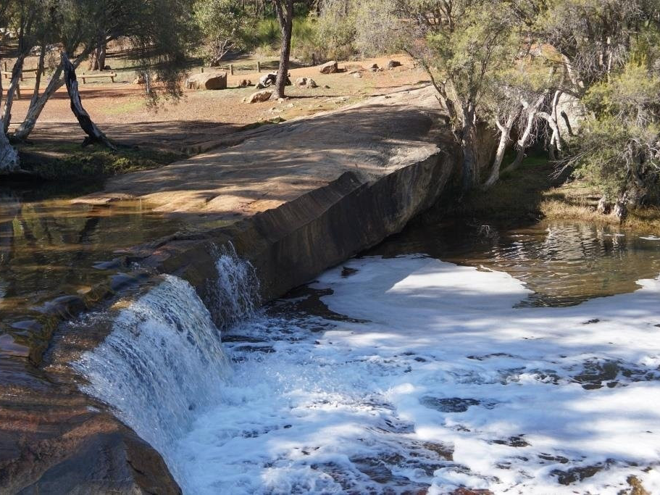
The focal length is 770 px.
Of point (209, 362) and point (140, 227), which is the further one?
point (140, 227)

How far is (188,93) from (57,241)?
60.6ft

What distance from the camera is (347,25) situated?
21331 millimetres

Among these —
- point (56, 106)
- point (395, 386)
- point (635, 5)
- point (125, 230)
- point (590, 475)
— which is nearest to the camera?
point (590, 475)

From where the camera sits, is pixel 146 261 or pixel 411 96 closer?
pixel 146 261

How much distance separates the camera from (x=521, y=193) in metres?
17.8

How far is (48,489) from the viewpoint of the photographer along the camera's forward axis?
15.1 feet

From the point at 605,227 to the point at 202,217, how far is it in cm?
884

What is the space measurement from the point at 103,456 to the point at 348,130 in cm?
1300

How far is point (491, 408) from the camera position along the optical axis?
7.99 meters

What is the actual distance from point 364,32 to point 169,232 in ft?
27.3

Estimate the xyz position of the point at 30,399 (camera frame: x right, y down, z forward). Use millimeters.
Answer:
(-2114, 1075, 5442)

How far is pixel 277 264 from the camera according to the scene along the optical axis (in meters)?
11.4

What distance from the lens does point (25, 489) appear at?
458cm

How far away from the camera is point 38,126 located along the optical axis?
73.5 feet

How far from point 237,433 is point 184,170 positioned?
828 cm

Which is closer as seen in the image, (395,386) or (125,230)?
(395,386)

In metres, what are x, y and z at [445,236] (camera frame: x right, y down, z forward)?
(2.33, -0.22, 15.51)

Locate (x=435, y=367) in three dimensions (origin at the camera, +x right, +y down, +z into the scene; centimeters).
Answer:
(122, 140, 900)

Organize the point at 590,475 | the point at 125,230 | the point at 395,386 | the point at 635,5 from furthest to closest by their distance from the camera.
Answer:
1. the point at 635,5
2. the point at 125,230
3. the point at 395,386
4. the point at 590,475

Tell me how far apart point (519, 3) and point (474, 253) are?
551cm

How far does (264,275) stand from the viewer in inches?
437

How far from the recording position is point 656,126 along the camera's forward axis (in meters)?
15.0
